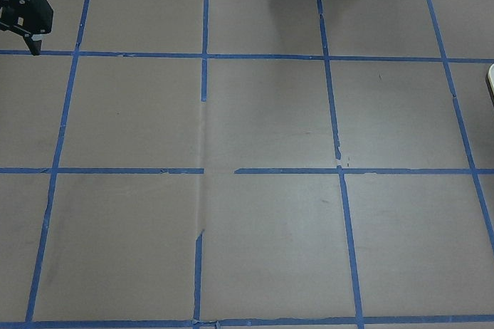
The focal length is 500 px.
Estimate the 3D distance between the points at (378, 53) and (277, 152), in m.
0.304
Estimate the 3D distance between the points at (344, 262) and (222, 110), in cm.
33.3
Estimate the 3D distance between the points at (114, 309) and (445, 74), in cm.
73.2
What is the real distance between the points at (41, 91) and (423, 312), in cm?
74.6
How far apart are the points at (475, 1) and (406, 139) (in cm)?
39.4
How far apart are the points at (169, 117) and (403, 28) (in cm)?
51.9
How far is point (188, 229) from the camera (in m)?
0.802
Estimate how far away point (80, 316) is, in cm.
73.2
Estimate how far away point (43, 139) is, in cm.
86.7
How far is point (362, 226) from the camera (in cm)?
81.4
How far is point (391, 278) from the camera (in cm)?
77.9
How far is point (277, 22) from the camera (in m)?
1.026
